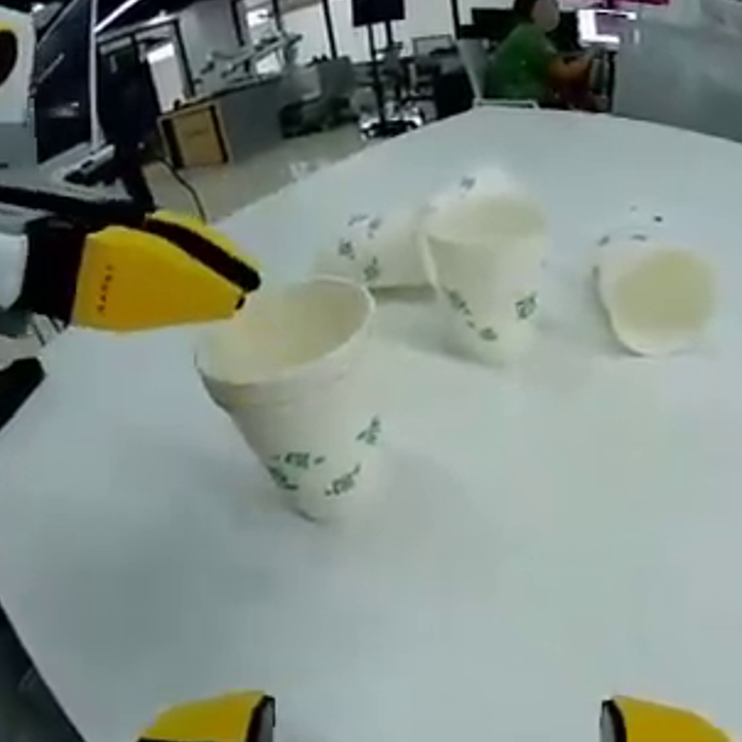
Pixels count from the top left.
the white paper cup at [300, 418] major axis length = 9.8 centimetres
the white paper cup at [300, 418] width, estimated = 6.3 centimetres
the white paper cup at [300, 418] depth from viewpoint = 19.0 centimetres
